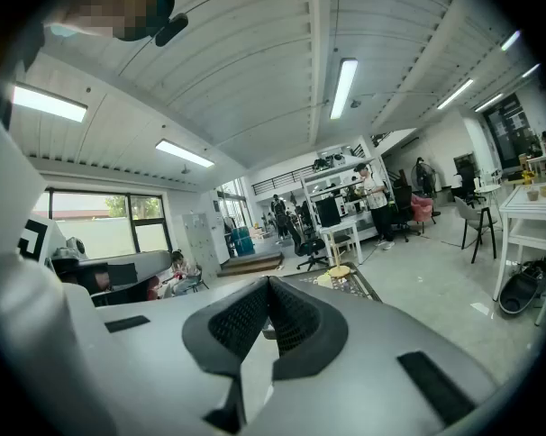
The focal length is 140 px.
Query: Range to the table located at column 356, row 286? Use centimeters. Number only.
Result: 72
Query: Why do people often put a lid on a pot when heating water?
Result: A lid traps heat, so the water boils faster.
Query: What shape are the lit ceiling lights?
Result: They are long, thin rectangles.
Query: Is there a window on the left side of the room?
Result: Yes, there is.
Query: What's the depth of point column 217, row 197 in this frame? Use centimeters. Number only.
Result: 503
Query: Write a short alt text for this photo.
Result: A fisheye view from above a gripper shows a bright, busy workspace with people, chairs and shelves.
